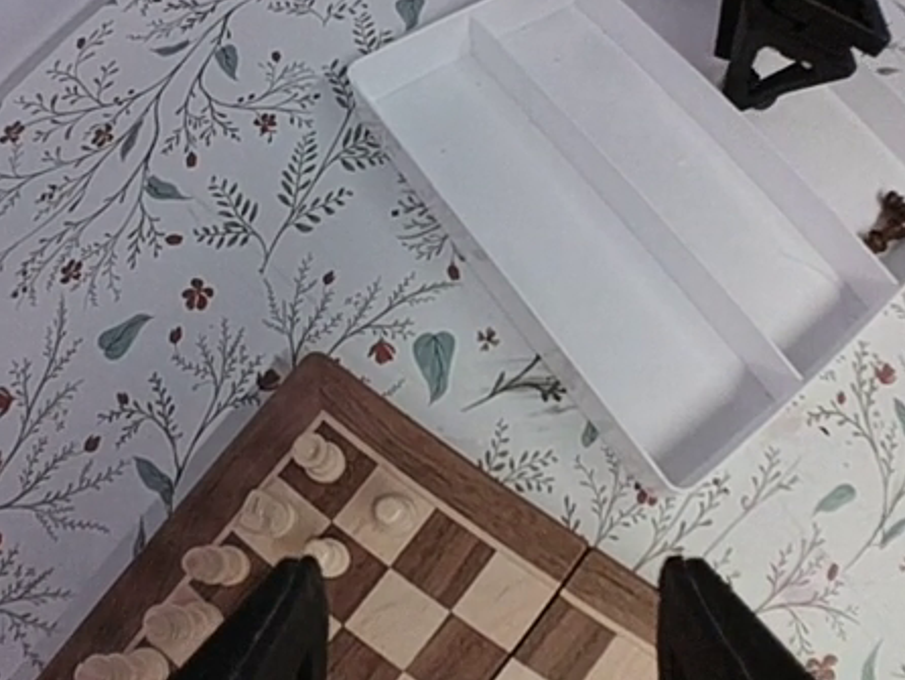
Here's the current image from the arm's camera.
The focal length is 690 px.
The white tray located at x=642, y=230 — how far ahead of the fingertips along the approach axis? Roughly 24.9 cm.
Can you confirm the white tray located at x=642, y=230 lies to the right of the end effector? yep
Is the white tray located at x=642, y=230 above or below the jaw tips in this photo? Above.
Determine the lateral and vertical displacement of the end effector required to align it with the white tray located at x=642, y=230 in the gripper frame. Right by 7.5 cm and down by 5.5 cm.
